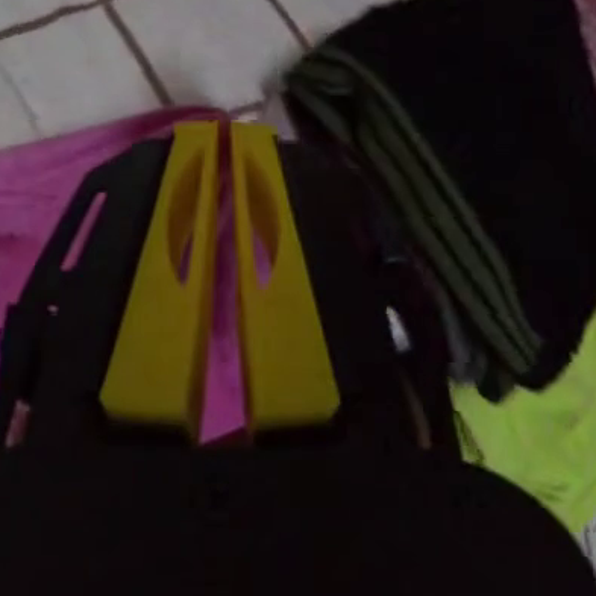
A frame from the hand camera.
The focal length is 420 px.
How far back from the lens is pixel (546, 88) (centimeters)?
about 39.9 centimetres
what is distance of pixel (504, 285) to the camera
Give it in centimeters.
about 37.4 centimetres
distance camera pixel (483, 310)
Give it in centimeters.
about 38.5 centimetres
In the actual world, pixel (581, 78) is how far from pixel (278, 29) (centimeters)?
about 43.6 centimetres
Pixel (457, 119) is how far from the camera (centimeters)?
about 35.6 centimetres
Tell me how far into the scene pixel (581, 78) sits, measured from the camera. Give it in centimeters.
about 43.0 centimetres
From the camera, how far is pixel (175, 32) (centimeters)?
about 48.2 centimetres
